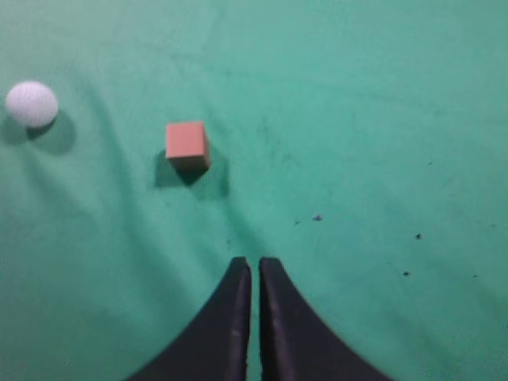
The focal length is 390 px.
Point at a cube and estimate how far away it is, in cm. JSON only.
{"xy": [187, 148], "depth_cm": 31.2}
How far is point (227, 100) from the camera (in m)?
0.364
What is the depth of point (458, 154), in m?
0.332
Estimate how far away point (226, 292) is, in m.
0.093
